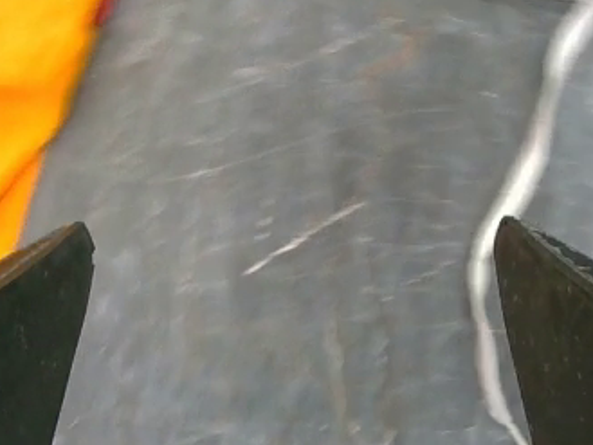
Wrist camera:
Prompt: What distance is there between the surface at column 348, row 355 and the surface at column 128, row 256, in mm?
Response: Roughly 126 millimetres.

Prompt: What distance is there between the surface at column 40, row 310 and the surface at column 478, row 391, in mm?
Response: Roughly 232 millimetres.

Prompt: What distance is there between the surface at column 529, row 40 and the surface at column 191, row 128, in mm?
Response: Roughly 170 millimetres.

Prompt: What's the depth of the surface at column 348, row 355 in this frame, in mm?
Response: Somewhere near 331 millimetres.

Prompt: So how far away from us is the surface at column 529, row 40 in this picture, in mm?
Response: Approximately 308 millimetres.

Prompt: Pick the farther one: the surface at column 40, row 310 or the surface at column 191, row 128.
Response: The surface at column 191, row 128 is the farther one.

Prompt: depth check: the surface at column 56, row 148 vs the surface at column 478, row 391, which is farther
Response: The surface at column 56, row 148 is farther.

